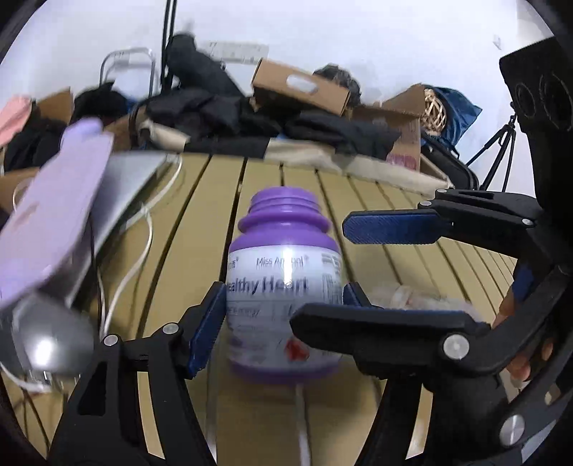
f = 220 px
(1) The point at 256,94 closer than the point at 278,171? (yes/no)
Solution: no
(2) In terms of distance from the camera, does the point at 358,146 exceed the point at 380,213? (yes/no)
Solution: yes
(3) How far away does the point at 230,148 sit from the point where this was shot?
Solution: 14.3 in
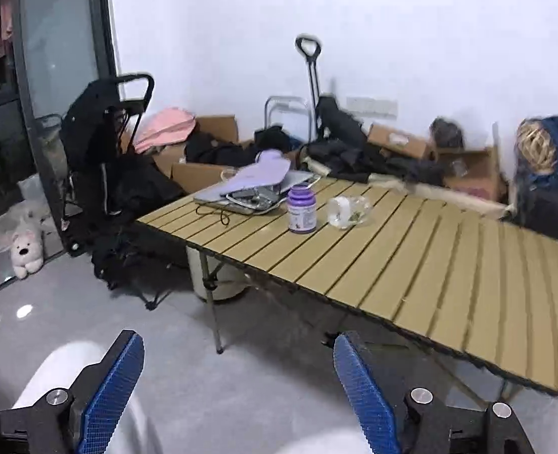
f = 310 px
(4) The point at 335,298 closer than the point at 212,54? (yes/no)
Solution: yes
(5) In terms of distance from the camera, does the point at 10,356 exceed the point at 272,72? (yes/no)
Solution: no
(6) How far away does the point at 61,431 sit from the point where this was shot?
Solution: 2.0 in
